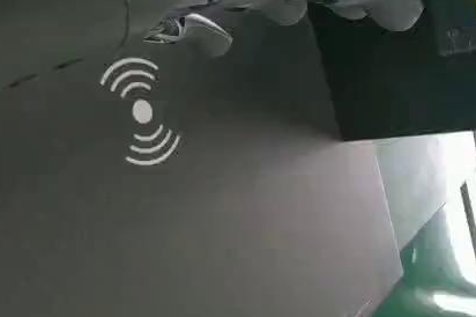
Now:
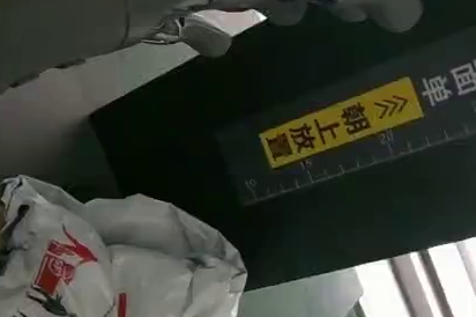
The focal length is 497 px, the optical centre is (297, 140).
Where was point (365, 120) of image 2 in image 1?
out of view
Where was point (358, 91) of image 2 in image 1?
out of view
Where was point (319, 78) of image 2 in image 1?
out of view
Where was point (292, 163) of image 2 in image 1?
out of view
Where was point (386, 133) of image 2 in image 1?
out of view
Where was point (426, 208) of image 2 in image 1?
out of view
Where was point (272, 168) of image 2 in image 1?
out of view
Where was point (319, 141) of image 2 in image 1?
out of view
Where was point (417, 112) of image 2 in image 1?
out of view
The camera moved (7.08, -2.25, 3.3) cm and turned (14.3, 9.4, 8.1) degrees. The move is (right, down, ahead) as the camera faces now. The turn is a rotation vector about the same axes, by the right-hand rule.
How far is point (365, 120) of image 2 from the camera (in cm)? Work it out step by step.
Same point in image 1: out of view, so can't triangulate
Depth by eye ≈ 27.0 cm
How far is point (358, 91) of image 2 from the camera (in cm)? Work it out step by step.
Same point in image 1: out of view, so can't triangulate
Depth by eye ≈ 26.8 cm
